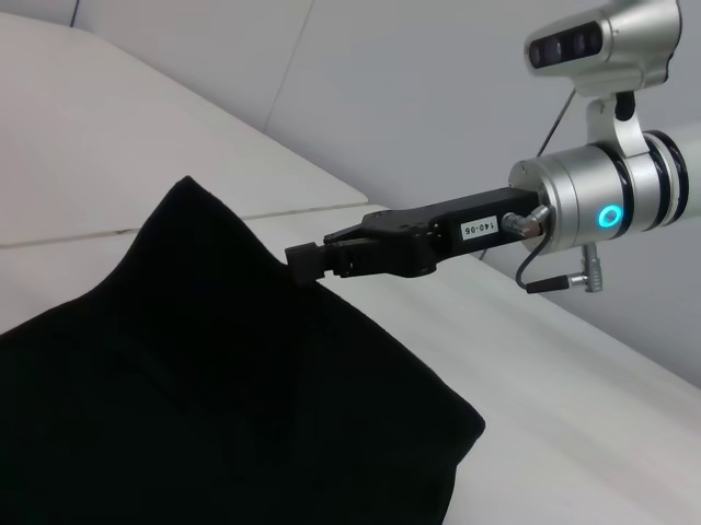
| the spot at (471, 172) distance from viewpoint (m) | 0.90 |
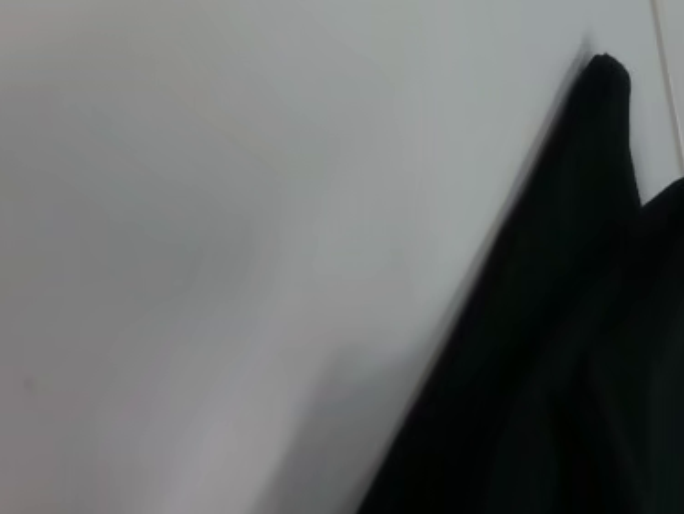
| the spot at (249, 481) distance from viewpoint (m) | 0.18 |
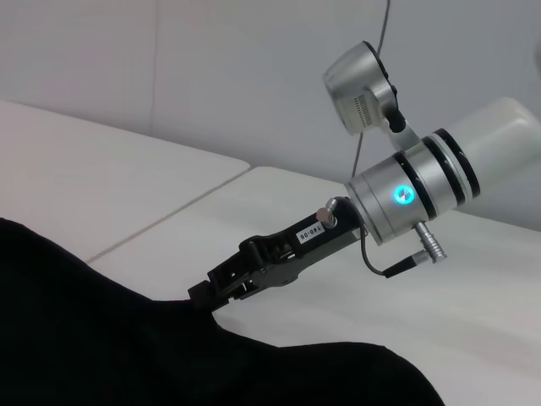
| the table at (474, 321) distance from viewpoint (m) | 0.50 |
